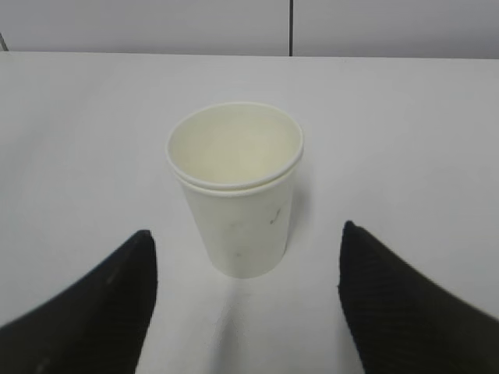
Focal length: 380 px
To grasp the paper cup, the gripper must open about 0.061 metres.
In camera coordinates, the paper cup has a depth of 0.238 metres.
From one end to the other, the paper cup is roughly 0.102 metres.
